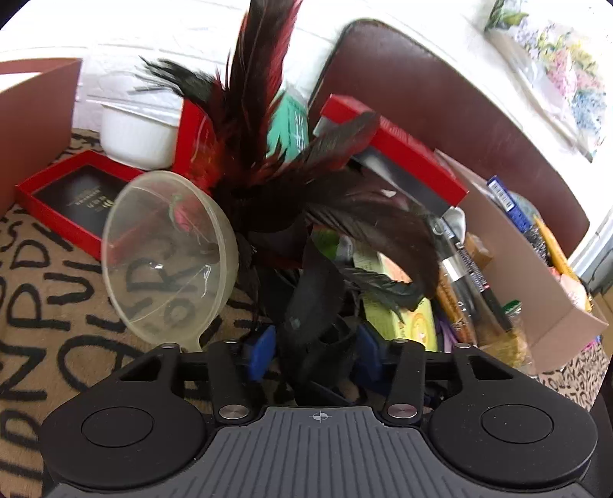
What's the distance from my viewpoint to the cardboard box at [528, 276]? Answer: Depth: 21.1 cm.
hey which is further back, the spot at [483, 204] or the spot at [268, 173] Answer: That would be the spot at [483, 204].
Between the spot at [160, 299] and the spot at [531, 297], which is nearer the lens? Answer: Looks like the spot at [160, 299].
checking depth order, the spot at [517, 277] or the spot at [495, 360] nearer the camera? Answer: Should be the spot at [495, 360].
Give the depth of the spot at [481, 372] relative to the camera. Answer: Roughly 7.9 cm.
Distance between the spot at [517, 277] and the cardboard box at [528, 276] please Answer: They're about 1.4 cm apart.
